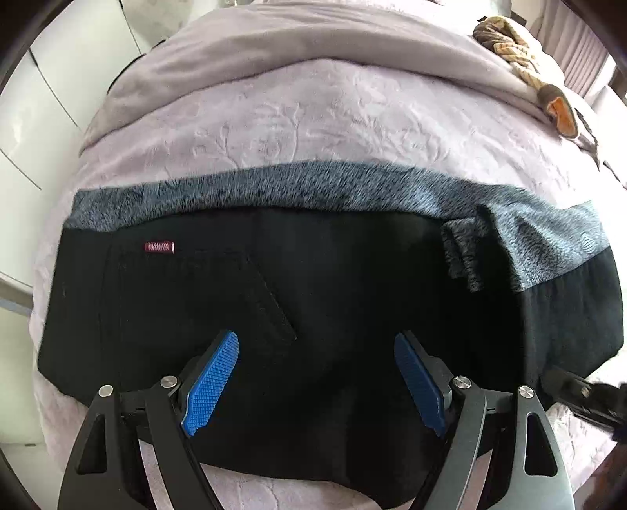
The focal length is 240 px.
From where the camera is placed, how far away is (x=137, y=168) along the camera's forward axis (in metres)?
0.165

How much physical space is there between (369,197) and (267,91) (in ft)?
0.531

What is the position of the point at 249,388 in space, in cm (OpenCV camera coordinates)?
(-3.4, 6.3, 11.2)

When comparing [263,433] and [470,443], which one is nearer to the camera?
[470,443]

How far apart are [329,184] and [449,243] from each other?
0.275ft

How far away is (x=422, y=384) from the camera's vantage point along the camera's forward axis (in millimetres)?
78

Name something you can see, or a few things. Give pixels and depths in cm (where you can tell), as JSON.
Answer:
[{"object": "lilac bedspread", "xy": [314, 118], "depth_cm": 17.0}, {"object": "red label", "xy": [160, 246], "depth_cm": 13.2}, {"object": "black pants", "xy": [314, 283], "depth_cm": 13.0}, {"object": "grey blanket", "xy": [314, 47]}]

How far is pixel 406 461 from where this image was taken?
0.096 metres

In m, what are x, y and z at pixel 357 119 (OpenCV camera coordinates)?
(0.035, -0.120, 0.169)

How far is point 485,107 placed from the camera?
21.1 centimetres

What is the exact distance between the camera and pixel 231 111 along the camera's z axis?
18.1cm

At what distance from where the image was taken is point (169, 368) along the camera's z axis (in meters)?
0.110

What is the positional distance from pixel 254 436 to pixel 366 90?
0.287 metres

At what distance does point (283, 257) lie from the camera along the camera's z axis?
135 mm

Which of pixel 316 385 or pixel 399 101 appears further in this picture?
pixel 399 101

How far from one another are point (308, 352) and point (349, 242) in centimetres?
6.5

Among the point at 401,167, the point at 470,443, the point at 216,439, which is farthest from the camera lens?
the point at 401,167

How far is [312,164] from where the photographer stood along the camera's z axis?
152 millimetres
